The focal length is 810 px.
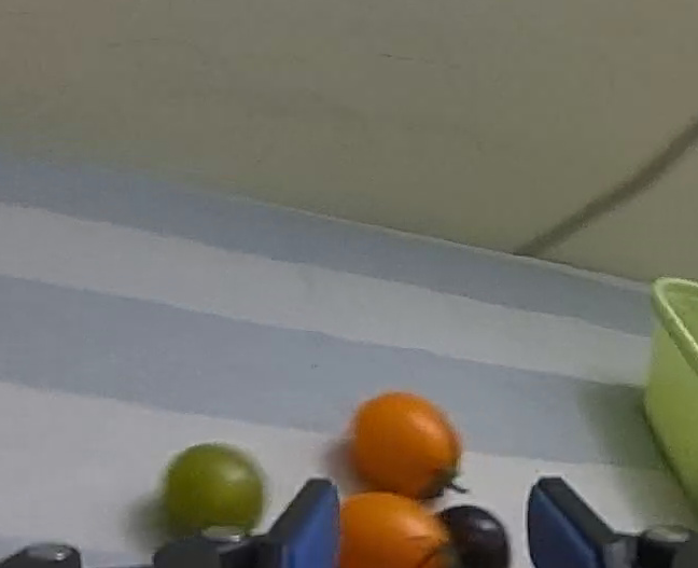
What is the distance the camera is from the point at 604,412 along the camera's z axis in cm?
32.5

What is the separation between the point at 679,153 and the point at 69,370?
0.369 metres

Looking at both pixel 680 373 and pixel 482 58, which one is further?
pixel 482 58

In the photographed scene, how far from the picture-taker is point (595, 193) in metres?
0.455

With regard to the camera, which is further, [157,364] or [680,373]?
[680,373]

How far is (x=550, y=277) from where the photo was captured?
17.31 inches

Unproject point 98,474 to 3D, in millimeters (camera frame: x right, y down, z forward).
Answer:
(-69, 51, 209)

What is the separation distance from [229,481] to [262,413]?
6.2cm

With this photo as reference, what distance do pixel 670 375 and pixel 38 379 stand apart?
9.19 inches

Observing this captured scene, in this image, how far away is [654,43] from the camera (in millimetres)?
407

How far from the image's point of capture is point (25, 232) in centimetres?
30.3

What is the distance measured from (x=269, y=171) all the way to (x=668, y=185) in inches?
9.48

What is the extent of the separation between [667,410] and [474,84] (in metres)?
0.194

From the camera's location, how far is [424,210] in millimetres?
440

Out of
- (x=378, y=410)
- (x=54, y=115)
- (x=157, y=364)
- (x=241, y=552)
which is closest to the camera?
(x=241, y=552)

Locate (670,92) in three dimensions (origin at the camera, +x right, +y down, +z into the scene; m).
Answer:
(0.181, -0.112, 0.426)

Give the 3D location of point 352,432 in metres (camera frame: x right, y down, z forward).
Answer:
(0.001, 0.045, 0.240)

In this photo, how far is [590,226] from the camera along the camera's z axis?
0.469 m

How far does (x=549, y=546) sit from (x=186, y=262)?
228mm

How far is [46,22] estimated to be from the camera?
340 mm

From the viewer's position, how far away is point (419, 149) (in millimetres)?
418

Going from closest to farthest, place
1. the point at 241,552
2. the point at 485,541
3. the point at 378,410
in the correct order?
the point at 241,552 < the point at 485,541 < the point at 378,410
